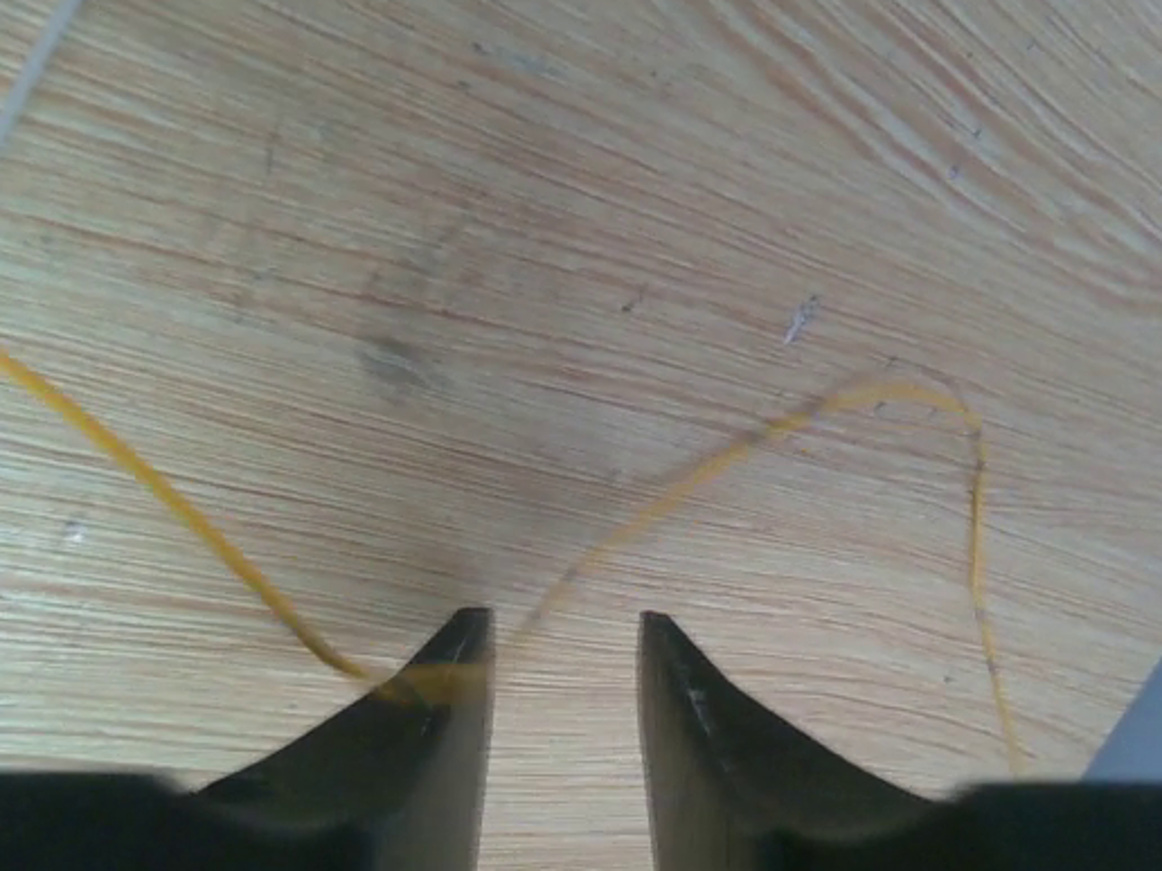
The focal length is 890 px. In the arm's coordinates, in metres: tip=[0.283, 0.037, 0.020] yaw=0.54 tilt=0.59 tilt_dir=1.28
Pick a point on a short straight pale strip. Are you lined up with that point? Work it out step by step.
Short straight pale strip: pixel (57, 25)
Going straight down, the gripper lands at: (523, 590)
Gap right in the image ≈ -0.052 m
Gap up in the image ≈ 0.090 m
Image right, in the arm's axes = (cos(yaw), sin(yaw)) = (cos(0.54), sin(0.54)) = (0.858, 0.514)
Image up, in the arm's axes = (-sin(yaw), cos(yaw)) = (-0.514, 0.858)
Move = gap right × image right + gap up × image up = -0.052 × (0.858, 0.514) + 0.090 × (-0.514, 0.858) = (-0.091, 0.050) m
Target = tip + move = (0.283, 0.037) + (-0.091, 0.050) = (0.192, 0.087) m
Length of the move = √((-0.091)² + 0.050²) = 0.104 m
Lined up (within 0.02 m)? 0.104 ≥ 0.02, so no
